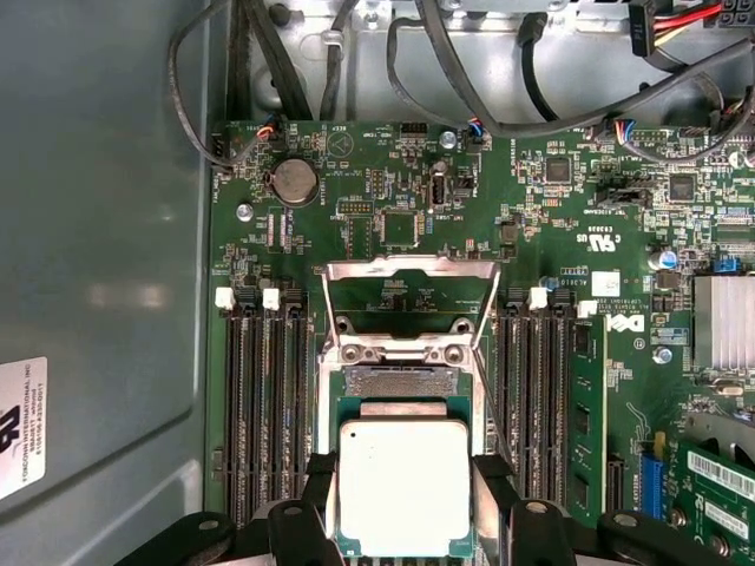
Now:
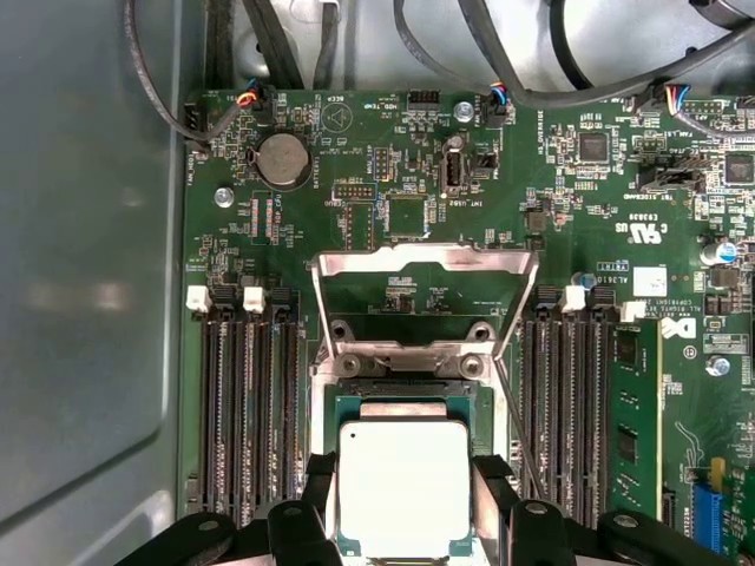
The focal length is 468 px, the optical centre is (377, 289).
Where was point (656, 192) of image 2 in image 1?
[611, 208]
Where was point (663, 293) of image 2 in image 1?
[617, 293]
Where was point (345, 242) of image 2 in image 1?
[347, 250]
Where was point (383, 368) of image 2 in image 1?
[379, 356]
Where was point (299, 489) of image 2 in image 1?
[308, 459]
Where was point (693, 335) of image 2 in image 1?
[641, 329]
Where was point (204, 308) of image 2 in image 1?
[229, 306]
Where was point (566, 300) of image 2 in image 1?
[532, 299]
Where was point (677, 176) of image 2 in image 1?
[627, 195]
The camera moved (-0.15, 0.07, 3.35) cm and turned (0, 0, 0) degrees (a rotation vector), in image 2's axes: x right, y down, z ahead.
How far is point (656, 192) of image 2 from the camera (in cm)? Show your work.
Match in image 1: (611, 208)
Lens distortion: small
Without the rotation = (611, 208) rotated by (0, 0, 0) degrees = (611, 208)
Parallax in x = 611 − 656 = -45 px
Pixels from centre = 611 − 377 = 234 px
Depth = (focal length × move right − pixels from centre × move ahead) / parallax = (468 × (-0.15) − 234 × 3.35) / (-45) = (-70.2 − 783.9) / (-45) = -854.1 / (-45) = 19.0 cm
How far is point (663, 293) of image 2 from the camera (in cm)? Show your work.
Match in image 1: (617, 293)
Lens distortion: small
Without the rotation = (617, 293) rotated by (0, 0, 0) degrees = (617, 293)
Parallax in x = 617 − 663 = -46 px
Pixels from centre = 617 − 377 = 240 px
Depth = (focal length × move right − pixels from centre × move ahead) / parallax = (468 × (-0.15) − 240 × 3.35) / (-46) = (-70.2 − 804) / (-46) = -874.2 / (-46) = 19.0 cm
